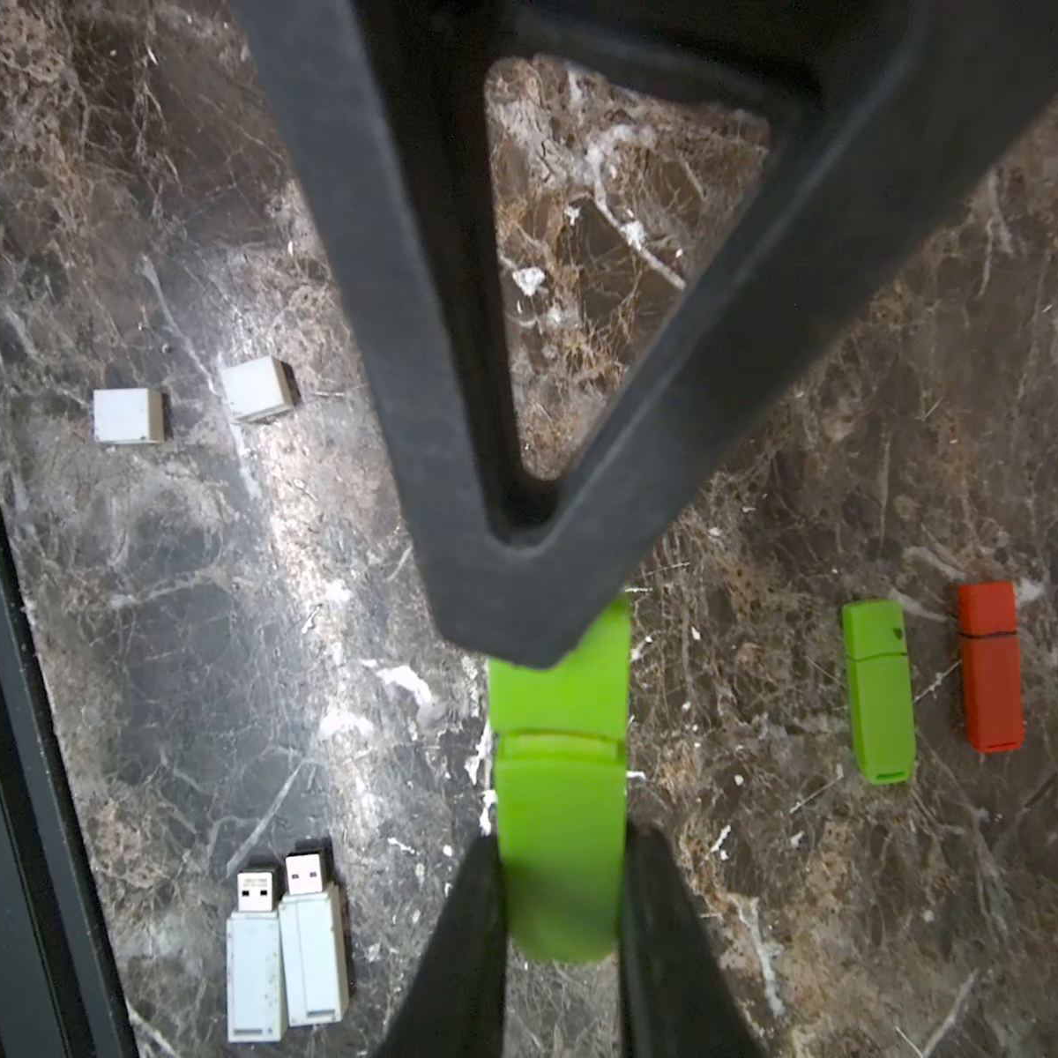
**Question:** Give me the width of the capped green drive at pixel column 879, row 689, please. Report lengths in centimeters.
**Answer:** roughly 2.2 cm

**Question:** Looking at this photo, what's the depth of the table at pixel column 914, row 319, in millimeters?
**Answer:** Close to 210 mm.

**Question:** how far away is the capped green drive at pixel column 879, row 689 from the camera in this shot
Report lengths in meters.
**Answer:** I'd say 0.204 m.

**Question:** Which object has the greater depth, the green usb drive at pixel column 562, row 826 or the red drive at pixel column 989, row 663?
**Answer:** The more distant is the red drive.

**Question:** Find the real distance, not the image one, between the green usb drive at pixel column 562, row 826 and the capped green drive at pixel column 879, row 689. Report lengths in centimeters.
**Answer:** 16.3 cm

